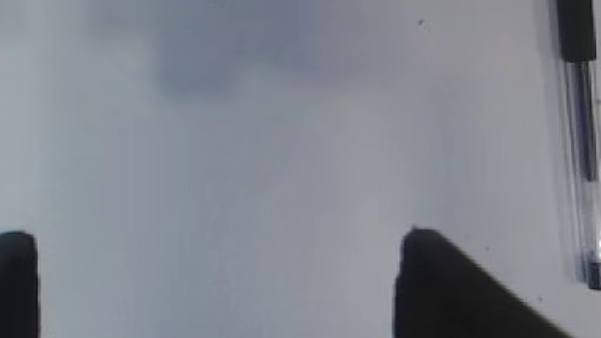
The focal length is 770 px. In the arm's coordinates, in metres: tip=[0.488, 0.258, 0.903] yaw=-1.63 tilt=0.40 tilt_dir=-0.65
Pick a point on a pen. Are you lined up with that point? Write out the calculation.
Pen: at (578, 62)
Going straight down, the gripper lands at: (121, 164)
Gap right in the picture ≈ 0.160 m
Gap up in the picture ≈ 0.035 m
Picture right, in the arm's axes = (cos(yaw), sin(yaw)) = (cos(-1.63), sin(-1.63)) = (-0.059, -0.998)
Picture up, in the arm's axes = (-sin(yaw), cos(yaw)) = (0.998, -0.059)
Move = gap right × picture right + gap up × picture up = 0.160 × (-0.059, -0.998) + 0.035 × (0.998, -0.059) = (0.025, -0.162) m
New position = tip + move = (0.488, 0.258) + (0.025, -0.162) = (0.513, 0.096) m
Length of the move = √(0.025² + (-0.162)²) = 0.164 m
Lined up (within 0.02 m)? 0.164 ≥ 0.02, so no
